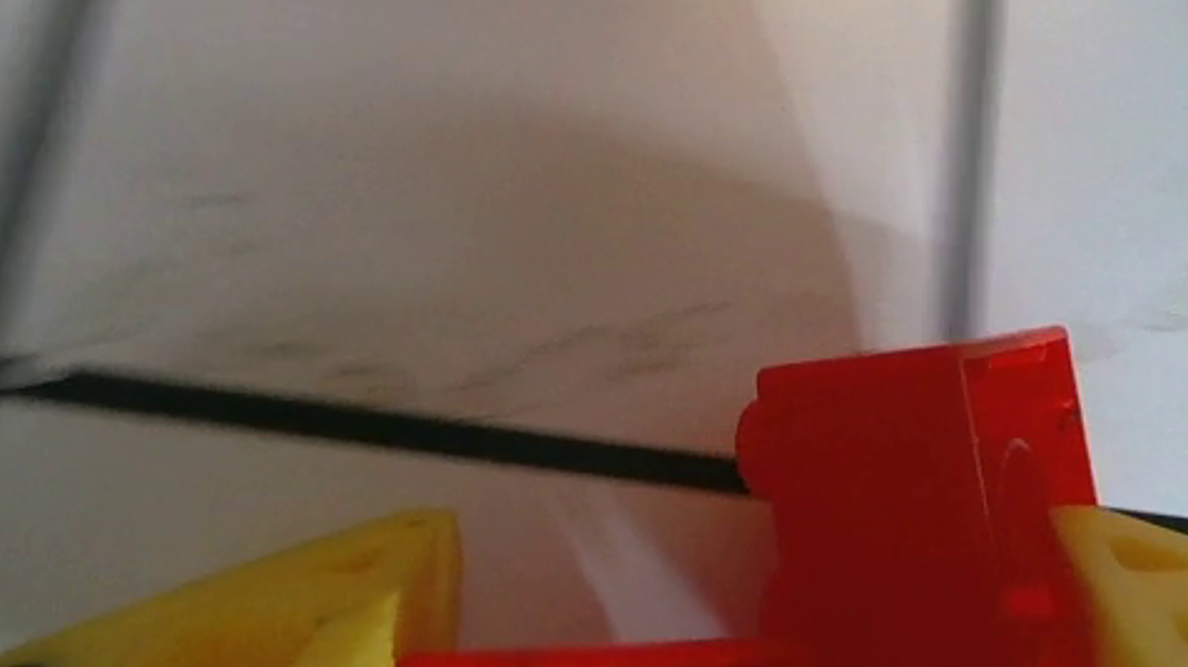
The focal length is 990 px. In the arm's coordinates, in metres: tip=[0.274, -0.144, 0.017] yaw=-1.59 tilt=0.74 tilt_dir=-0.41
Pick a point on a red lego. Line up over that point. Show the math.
Red lego: pixel (925, 548)
Spot straight below the gripper: (688, 550)
Gap right in the image: about 0.013 m
Gap up in the image: about 0.002 m
Image right, in the arm's axes = (cos(yaw), sin(yaw)) = (cos(-1.59), sin(-1.59)) = (-0.019, -1.000)
Image up, in the arm's axes = (-sin(yaw), cos(yaw)) = (1.000, -0.019)
Move = gap right * image right + gap up * image up = 0.013 * (-0.019, -1.000) + 0.002 * (1.000, -0.019) = (0.002, -0.013) m
Target = tip + move = (0.274, -0.144) + (0.002, -0.013) = (0.276, -0.157) m
Distance to move = sqrt(0.002^2 + (-0.013)^2) = 0.013 m
Already lined up (within 0.02 m)? 0.013 < 0.02, so yes
